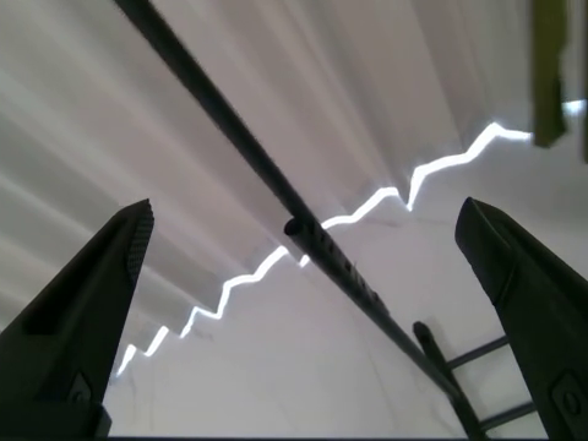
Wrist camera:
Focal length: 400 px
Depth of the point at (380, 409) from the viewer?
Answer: 96.4cm, roughly.
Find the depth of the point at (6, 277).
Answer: 110.6cm, roughly.
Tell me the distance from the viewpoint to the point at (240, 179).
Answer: Maybe 113.0cm.
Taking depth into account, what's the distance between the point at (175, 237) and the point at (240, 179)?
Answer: The distance is about 28.6cm.
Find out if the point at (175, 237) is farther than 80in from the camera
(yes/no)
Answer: no
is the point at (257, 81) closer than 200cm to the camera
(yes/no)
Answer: yes
